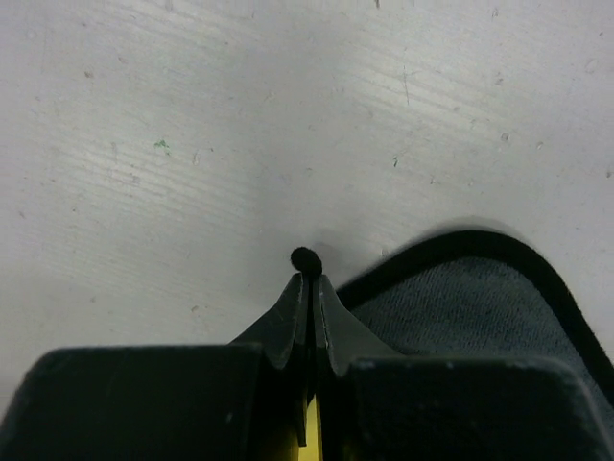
| estimated depth of pixel <531, 108> | 0.132 meters. |
| Euclidean distance pixel <212, 316> to pixel <531, 108> | 0.150 meters. |
| viewer distance to pixel <194, 230> | 0.150 meters. |
| pixel <266, 48> distance to camera | 0.126 meters. |
| pixel <110, 84> depth (from camera) | 0.130 meters. |
| pixel <212, 316> vs pixel <71, 64> farther | Pixel <212, 316>. |
